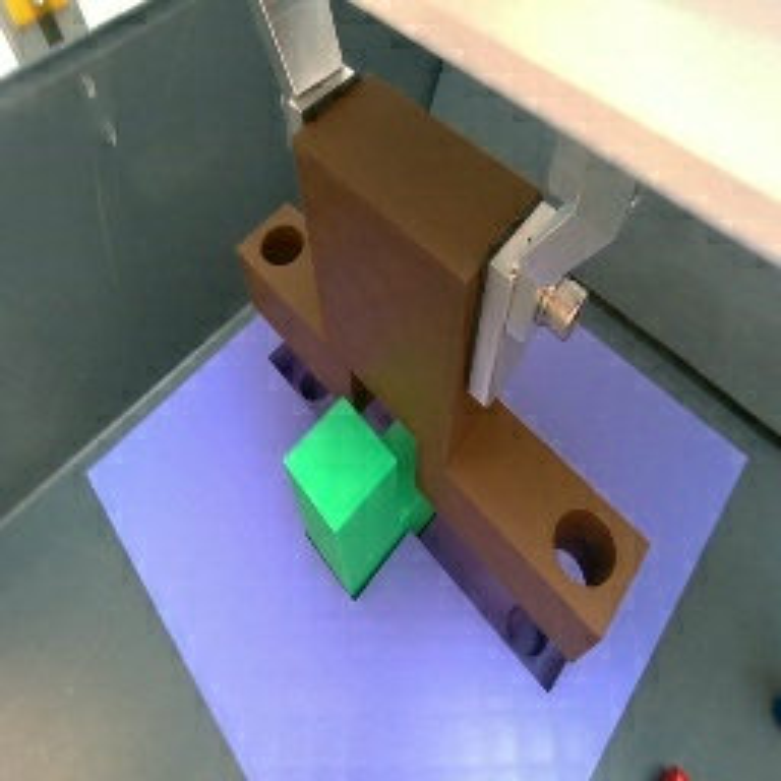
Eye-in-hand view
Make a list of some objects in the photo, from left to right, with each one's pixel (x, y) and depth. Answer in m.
purple board: [300, 678], 0.192 m
green block: [343, 477], 0.169 m
green block: [416, 511], 0.210 m

